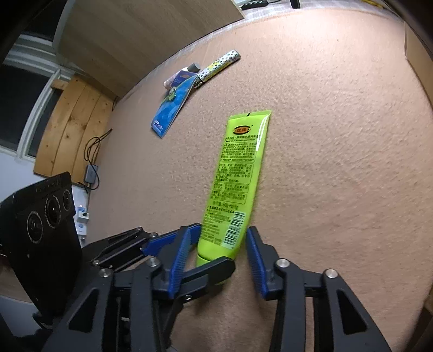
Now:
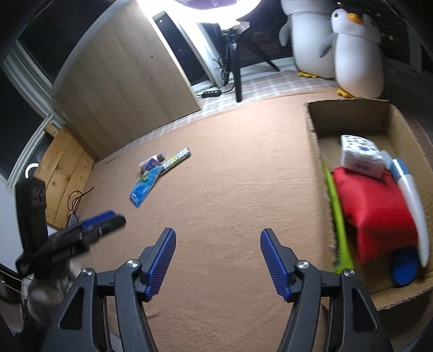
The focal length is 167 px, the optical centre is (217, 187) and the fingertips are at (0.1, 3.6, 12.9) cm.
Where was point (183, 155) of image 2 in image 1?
[229, 58]
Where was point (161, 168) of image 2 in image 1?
[195, 79]
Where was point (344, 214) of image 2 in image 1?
out of view
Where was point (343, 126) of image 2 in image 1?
out of view
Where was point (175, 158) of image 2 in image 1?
[216, 64]
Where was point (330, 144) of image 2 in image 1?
out of view
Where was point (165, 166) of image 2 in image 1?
[201, 76]
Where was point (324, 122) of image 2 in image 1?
out of view
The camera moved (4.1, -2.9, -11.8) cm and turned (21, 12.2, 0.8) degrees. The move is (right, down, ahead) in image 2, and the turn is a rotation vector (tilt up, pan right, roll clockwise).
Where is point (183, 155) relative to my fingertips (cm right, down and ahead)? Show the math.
In image 1: (229, 58)
Lens distortion: too large to triangulate
Depth ~ 34.4 cm
Right of the camera ~ -7.1 cm
Down from the camera ~ -6.8 cm
From the fingertips = (right, down, depth) - fingertips = (-7.1, -6.8, 34.4) - (0.1, 3.6, 12.9) = (-7.2, -10.4, 21.5) cm
Between the fingers? no
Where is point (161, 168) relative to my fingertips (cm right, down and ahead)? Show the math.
In image 1: (195, 79)
Lens distortion: too large to triangulate
Depth ~ 34.9 cm
Right of the camera ~ -12.1 cm
Down from the camera ~ -4.2 cm
From the fingertips = (right, down, depth) - fingertips = (-12.1, -4.2, 34.9) - (0.1, 3.6, 12.9) = (-12.2, -7.8, 22.0) cm
Between the fingers? no
